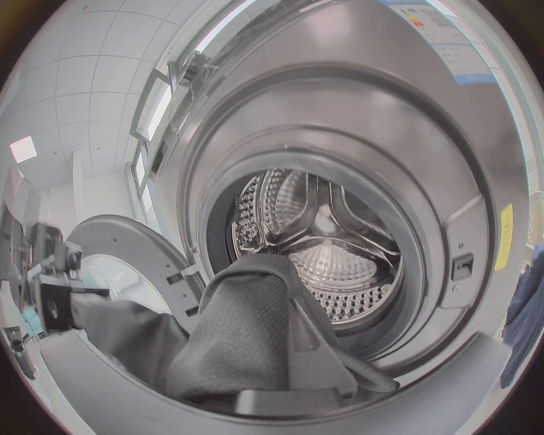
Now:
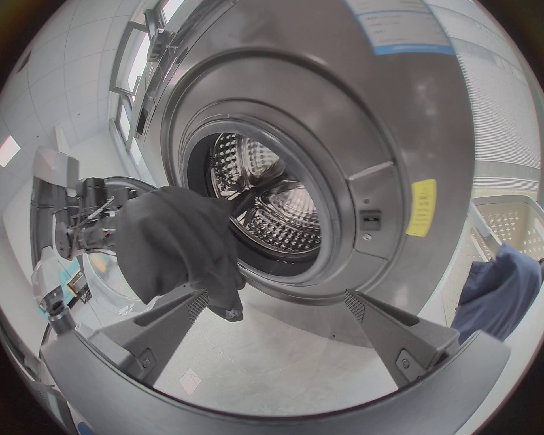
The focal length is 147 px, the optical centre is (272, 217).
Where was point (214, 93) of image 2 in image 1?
[261, 121]
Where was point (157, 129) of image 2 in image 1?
[176, 167]
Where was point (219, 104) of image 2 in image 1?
[267, 134]
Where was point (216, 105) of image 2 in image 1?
[262, 136]
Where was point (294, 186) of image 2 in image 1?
[319, 243]
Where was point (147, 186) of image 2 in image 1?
[153, 233]
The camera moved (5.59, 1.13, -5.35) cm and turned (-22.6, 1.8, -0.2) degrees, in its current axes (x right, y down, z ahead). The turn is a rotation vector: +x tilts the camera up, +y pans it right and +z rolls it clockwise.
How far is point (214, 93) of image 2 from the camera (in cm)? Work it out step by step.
In image 1: (261, 121)
Lens distortion: too large to triangulate
Estimated depth ≈ 13.6 cm
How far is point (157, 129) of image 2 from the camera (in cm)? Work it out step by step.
In image 1: (176, 167)
Lens distortion: too large to triangulate
Estimated depth ≈ 22.1 cm
